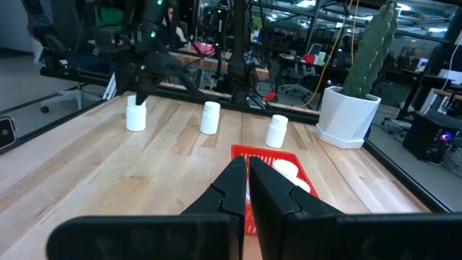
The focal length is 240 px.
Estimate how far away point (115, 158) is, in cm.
40.2
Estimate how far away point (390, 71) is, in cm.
365.8
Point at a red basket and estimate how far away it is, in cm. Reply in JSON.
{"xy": [267, 154], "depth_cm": 39.7}
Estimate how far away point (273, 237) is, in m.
0.07
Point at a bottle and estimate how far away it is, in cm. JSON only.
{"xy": [211, 114], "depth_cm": 54.3}
